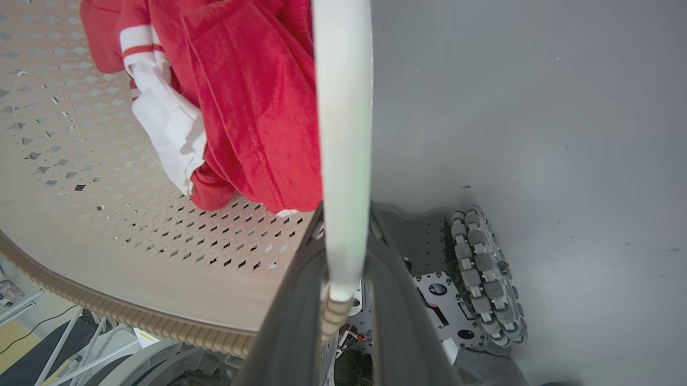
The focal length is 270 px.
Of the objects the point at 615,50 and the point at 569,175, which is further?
the point at 569,175

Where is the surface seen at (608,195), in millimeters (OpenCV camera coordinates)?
(417, 8, 397)

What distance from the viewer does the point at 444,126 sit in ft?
1.400

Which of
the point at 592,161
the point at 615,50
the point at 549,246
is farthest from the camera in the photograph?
the point at 549,246

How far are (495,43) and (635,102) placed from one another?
20.0 cm

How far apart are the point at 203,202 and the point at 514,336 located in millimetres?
417

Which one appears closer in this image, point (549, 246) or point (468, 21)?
point (468, 21)

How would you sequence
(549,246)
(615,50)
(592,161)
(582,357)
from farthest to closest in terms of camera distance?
(582,357)
(549,246)
(592,161)
(615,50)

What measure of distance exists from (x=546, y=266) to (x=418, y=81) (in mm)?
430

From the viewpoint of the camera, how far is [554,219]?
44.7cm

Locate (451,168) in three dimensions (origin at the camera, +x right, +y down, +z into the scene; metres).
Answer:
(0.191, -0.038, 0.461)

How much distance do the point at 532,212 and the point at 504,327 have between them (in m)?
0.215

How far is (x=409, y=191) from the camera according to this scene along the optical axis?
1.682ft

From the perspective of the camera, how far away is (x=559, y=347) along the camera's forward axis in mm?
596

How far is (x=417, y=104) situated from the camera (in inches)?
16.56

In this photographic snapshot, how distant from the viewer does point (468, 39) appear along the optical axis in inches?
14.00

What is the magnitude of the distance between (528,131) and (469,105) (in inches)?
3.77

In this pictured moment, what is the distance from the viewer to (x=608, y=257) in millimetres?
447

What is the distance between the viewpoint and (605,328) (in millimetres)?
525

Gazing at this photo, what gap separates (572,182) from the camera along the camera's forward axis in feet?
1.332

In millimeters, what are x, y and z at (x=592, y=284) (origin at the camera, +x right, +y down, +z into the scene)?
(478, 180, 485)

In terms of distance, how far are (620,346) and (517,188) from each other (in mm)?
471

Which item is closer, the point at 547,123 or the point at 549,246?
the point at 547,123
